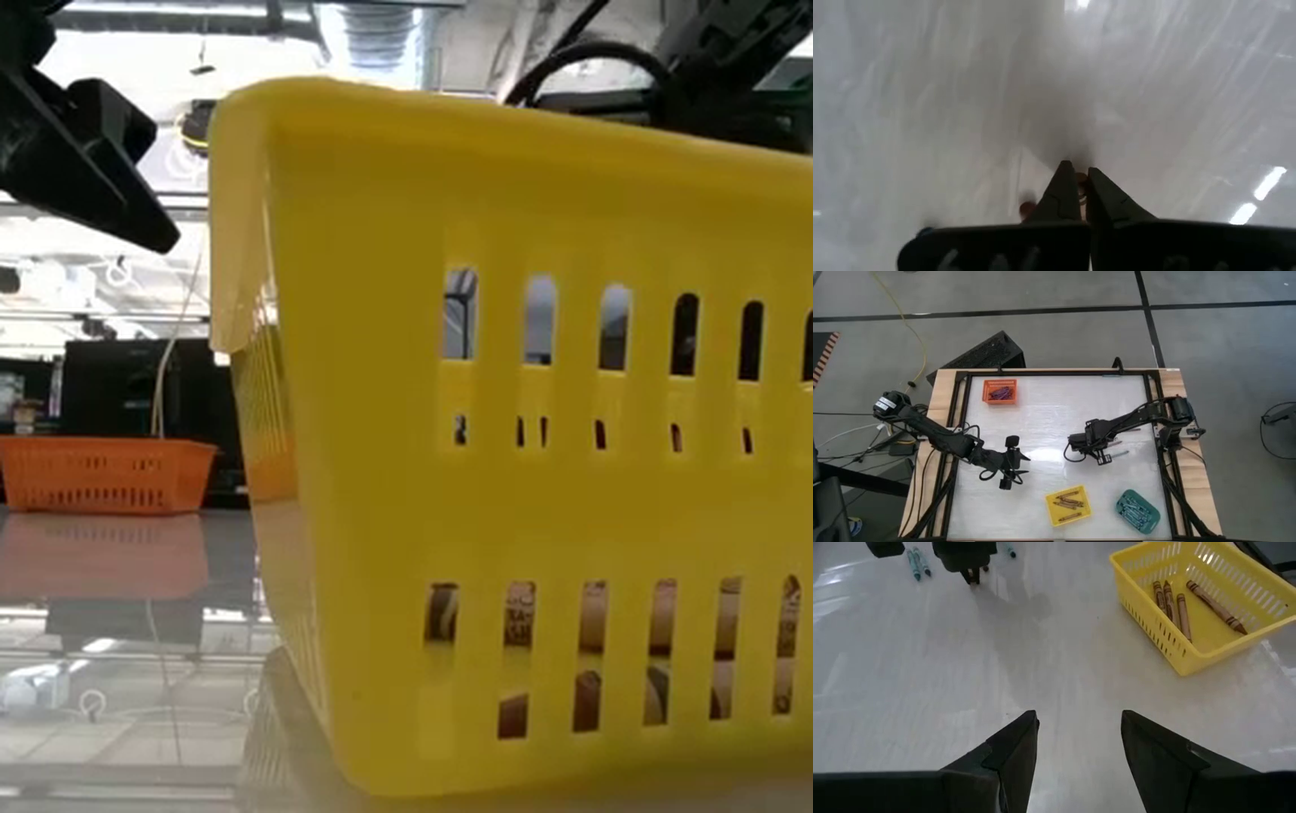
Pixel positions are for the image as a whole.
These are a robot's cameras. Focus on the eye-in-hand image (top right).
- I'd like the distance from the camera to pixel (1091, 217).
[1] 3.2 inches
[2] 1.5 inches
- 1
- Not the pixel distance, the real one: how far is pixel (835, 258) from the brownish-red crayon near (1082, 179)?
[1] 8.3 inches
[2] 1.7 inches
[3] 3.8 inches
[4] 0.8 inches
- 3
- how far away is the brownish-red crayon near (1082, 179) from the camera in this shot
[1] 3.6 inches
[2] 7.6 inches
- 1
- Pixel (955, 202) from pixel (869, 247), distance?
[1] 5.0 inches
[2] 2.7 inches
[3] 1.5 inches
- 3
